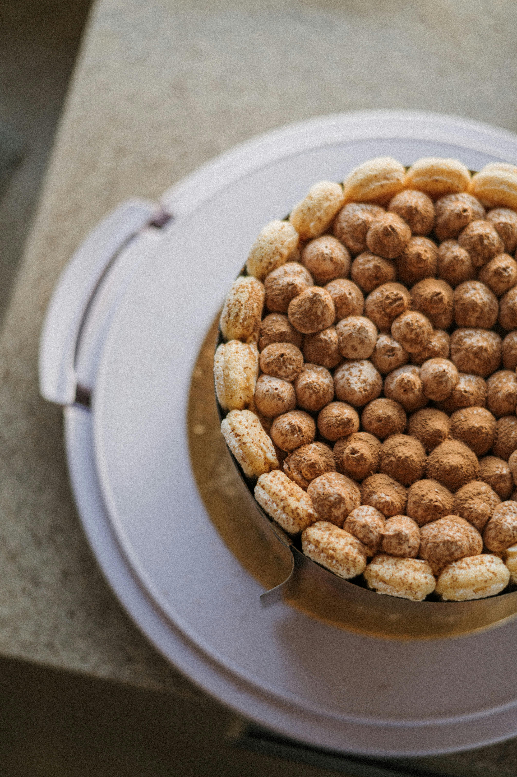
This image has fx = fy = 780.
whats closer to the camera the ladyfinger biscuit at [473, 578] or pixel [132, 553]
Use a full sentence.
Looking at the ladyfinger biscuit at [473, 578] and pixel [132, 553], what sits nearer the lens is the ladyfinger biscuit at [473, 578].
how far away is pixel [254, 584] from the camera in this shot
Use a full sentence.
Along the camera's viewing axis, pixel [254, 584] is 50.4 cm out.
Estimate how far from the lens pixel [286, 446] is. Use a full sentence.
Relative to the camera, pixel [286, 446] sits at a depth of 41.1 cm.
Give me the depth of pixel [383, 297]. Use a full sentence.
The range from the camera to pixel [383, 297] is 42.8 cm.
